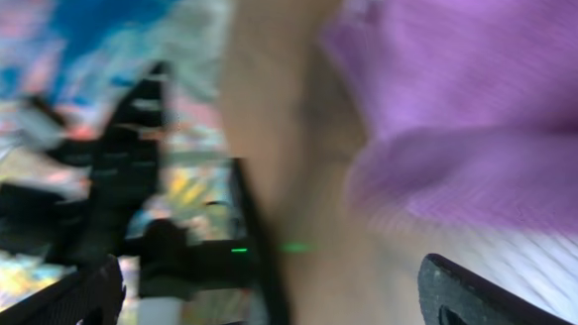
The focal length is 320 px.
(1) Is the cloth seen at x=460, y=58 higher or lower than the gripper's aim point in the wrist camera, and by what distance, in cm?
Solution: Move 5.0 centimetres up.
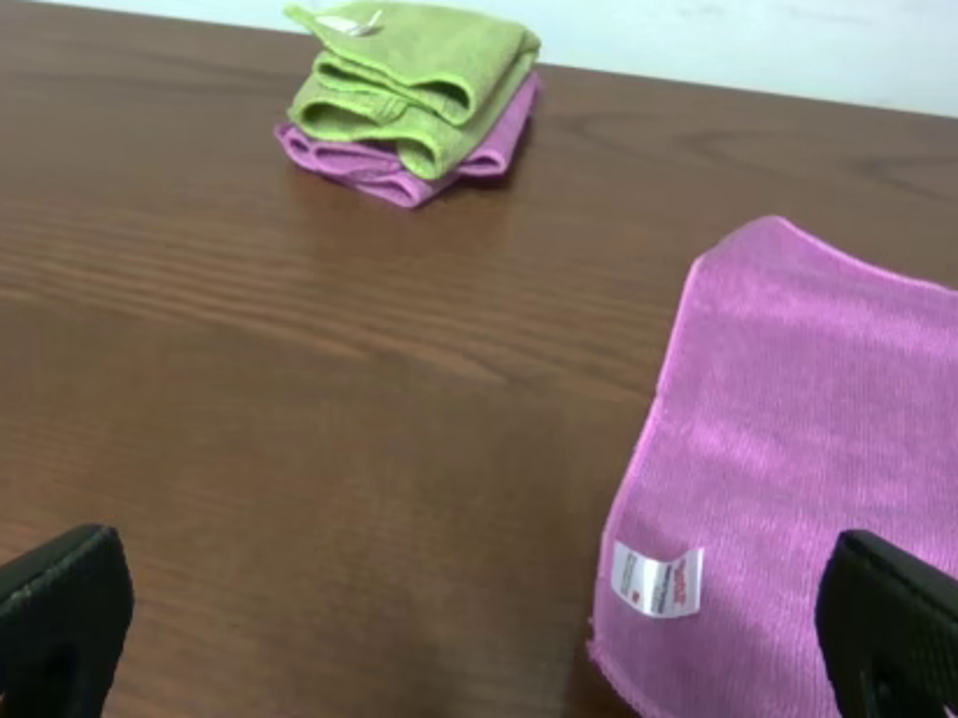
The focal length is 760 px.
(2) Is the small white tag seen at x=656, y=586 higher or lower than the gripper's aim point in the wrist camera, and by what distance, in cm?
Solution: Move 13.0 centimetres down.
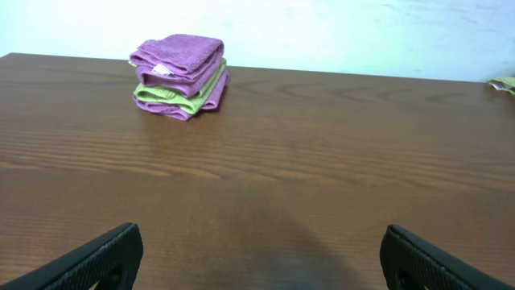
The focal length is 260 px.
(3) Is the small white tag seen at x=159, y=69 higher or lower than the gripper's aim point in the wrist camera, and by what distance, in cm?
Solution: Move 0.6 centimetres up.
